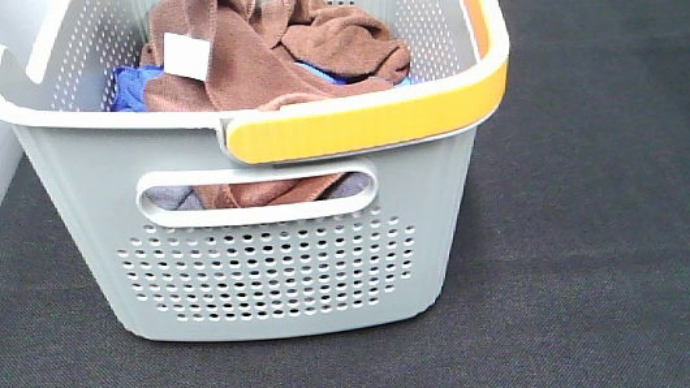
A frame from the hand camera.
The small white tag located at [186, 55] would end up on which side, right or left, if the picture were turned through 360°?
left
Would you need to subtract from the small white tag located at [186, 55]'s x-coordinate to reach the centre's x?
no
